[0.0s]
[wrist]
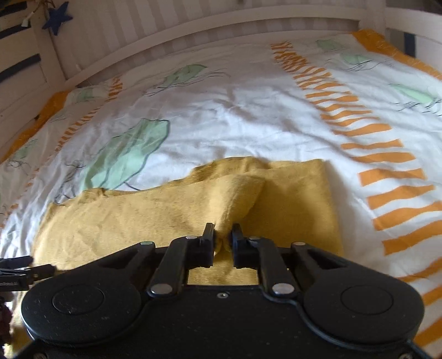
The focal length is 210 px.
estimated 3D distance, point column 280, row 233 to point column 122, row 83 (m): 1.07
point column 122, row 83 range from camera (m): 0.88
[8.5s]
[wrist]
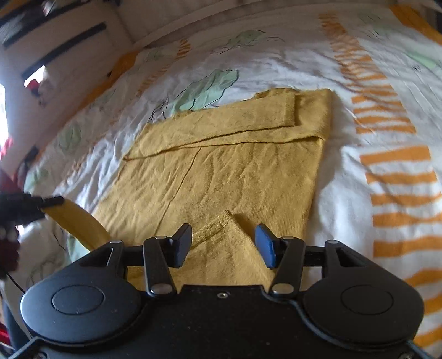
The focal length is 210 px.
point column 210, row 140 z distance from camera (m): 0.34
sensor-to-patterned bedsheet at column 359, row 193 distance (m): 0.18
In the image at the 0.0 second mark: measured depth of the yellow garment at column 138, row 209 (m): 0.21
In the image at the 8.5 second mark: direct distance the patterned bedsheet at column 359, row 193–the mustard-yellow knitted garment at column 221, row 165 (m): 0.19
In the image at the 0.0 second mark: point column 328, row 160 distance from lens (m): 0.20
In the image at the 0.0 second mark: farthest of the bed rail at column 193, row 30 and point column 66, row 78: point column 66, row 78
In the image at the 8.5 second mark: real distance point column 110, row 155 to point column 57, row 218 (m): 0.31
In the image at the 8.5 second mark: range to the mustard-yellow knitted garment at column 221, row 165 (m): 0.29
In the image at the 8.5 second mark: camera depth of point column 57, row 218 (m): 0.23
